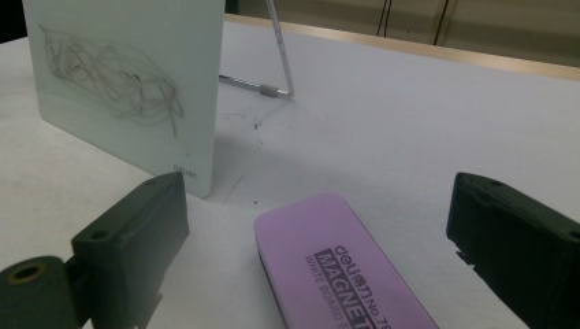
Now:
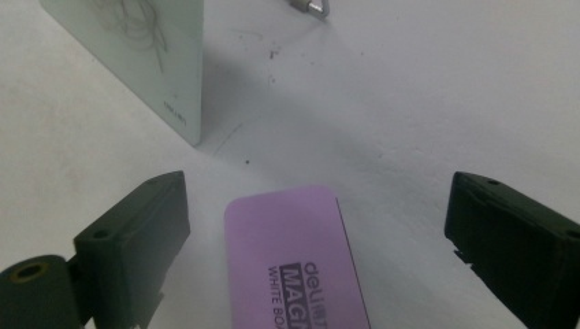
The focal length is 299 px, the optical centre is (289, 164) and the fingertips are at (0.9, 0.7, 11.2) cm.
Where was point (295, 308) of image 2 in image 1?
[337, 282]
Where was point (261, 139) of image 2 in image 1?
[263, 184]
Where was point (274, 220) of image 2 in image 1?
[298, 222]
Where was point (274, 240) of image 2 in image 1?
[303, 236]
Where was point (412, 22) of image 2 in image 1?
[357, 93]
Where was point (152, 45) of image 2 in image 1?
[167, 117]
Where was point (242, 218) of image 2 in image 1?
[271, 225]
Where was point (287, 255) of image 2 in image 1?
[318, 245]
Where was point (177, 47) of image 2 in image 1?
[194, 109]
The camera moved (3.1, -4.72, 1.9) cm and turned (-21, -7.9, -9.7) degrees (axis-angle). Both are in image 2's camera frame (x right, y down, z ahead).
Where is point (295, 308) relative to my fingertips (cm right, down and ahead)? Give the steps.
Same point in image 1: (337, 282)
Lens distortion: small
Corrected for the turn = (337, 282) rotated by (21, 7.9, 9.7) degrees = (365, 178)
Shift in y = 178 - 308 = -130 px
Pixels from centre = 178 - 164 = 14 px
Depth = (focal length × move down - pixels from centre × move ahead) / shift = (299 × (-4.72) - 14 × 1.9) / (-130) = (-1411.28 - 26.6) / (-130) = -1437.88 / (-130) = 11.1 cm
Right of the camera = (x - centre x) × depth / focal length = (295 - 289) × 11.1 / 299 = 0.2 cm
Down from the camera = (y - centre y) × depth / focal length = (308 - 164) × 11.1 / 299 = 5.3 cm
Offset = (right, down, depth) - fingertips = (0.2, 5.3, 11.1) - (0.9, 0.7, 11.2) = (-0.7, 4.6, -0.1) cm
Would closing now pinch that exact spot? no
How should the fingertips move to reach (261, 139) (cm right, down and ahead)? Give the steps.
Same point in image 1: (263, 184)
Lens distortion: small
Corrected for the turn = (263, 184) rotated by (21, 7.9, 9.7) degrees = (311, 71)
Shift in y = 71 - 139 = -68 px
Pixels from centre = 71 - 164 = -93 px
Depth = (focal length × move down - pixels from centre × move ahead) / shift = (299 × (-4.72) - (-93) × 1.9) / (-68) = (-1411.28 - (-176.7)) / (-68) = -1234.58 / (-68) = 18.2 cm
Right of the camera = (x - centre x) × depth / focal length = (261 - 289) × 18.2 / 299 = -1.7 cm
Down from the camera = (y - centre y) × depth / focal length = (139 - 164) × 18.2 / 299 = -1.5 cm
Offset = (right, down, depth) - fingertips = (-1.7, -1.5, 18.2) - (0.9, 0.7, 11.2) = (-2.6, -2.2, 7.0) cm
Would closing now pinch that exact spot? no
